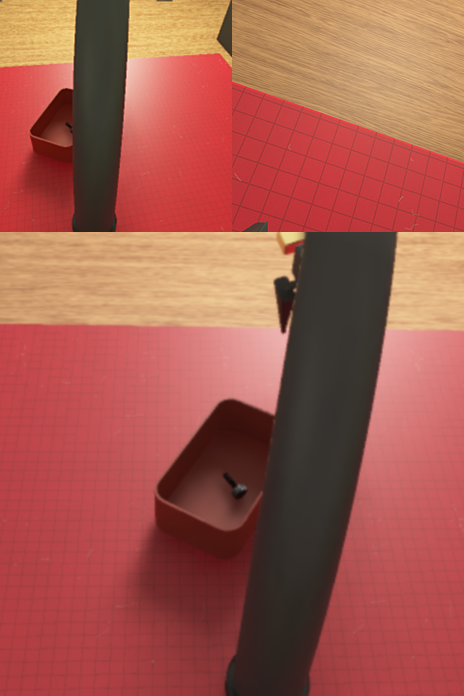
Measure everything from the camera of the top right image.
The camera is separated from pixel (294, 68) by 119 centimeters.
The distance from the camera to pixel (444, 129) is 122 centimeters.
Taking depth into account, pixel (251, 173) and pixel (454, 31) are 143 centimeters apart.
